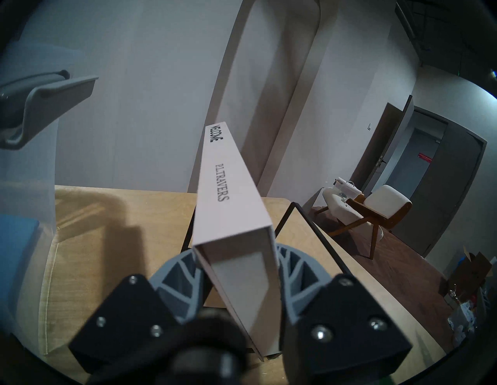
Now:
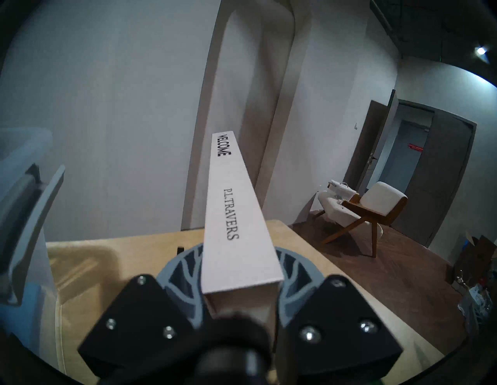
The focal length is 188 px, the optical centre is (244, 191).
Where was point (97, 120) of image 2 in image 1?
[113, 87]
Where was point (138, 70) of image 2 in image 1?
[160, 41]
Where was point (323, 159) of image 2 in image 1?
[333, 155]
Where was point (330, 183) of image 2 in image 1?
[337, 180]
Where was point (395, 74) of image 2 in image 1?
[414, 80]
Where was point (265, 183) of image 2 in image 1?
[272, 170]
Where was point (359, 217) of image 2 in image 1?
[361, 217]
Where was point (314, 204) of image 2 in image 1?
[318, 199]
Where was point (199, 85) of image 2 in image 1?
[219, 63]
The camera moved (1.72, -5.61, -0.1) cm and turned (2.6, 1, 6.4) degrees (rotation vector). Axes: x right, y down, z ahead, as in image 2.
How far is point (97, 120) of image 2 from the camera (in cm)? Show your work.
In image 1: (113, 87)
Lens distortion: too large to triangulate
Depth ≈ 97.8 cm
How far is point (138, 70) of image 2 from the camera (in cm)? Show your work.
In image 1: (160, 41)
Lens distortion: too large to triangulate
Depth ≈ 87.4 cm
